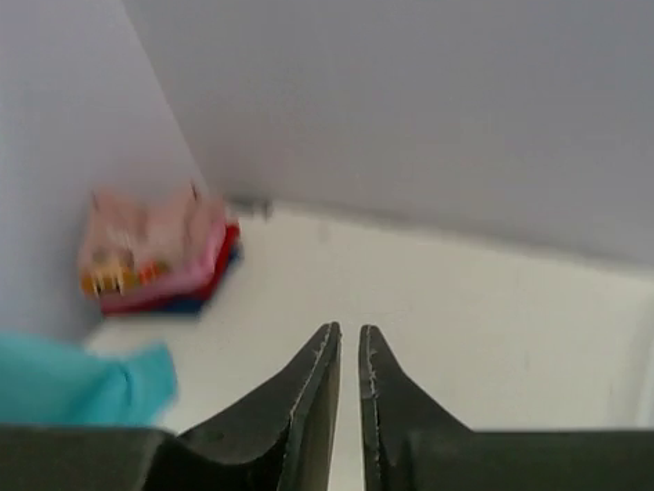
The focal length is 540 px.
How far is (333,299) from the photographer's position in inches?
33.26

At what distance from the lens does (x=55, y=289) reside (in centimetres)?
97.0

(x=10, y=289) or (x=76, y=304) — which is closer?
(x=10, y=289)

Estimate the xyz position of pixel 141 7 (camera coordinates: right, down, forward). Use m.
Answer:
(-0.315, -0.406, 0.974)

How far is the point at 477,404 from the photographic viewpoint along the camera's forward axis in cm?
65.1

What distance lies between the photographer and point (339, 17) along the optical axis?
79.3 cm

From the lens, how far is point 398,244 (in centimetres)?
89.8

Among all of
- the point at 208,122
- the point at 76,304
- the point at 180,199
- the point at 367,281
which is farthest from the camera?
the point at 208,122

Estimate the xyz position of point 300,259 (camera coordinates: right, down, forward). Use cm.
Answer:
(-4.3, 2.4, 93.2)

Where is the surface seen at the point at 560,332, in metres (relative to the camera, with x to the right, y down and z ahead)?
(0.312, 0.116, 0.693)

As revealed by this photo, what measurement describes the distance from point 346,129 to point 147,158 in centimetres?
40.6

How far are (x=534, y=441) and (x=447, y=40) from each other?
0.77m

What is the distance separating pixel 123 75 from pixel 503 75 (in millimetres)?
670

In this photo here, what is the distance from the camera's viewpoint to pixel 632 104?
0.65m

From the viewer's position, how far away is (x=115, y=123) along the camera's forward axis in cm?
101.5

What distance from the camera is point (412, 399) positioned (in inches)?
3.58

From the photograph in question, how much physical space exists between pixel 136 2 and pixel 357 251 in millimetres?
571

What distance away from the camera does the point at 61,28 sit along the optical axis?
2.975 feet

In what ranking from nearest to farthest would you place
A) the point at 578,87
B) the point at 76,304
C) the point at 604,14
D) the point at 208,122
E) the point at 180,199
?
1. the point at 604,14
2. the point at 578,87
3. the point at 180,199
4. the point at 76,304
5. the point at 208,122

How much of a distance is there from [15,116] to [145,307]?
13.90 inches

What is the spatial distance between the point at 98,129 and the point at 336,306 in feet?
1.74

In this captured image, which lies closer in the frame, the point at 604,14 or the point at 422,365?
the point at 604,14

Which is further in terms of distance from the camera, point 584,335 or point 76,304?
point 76,304
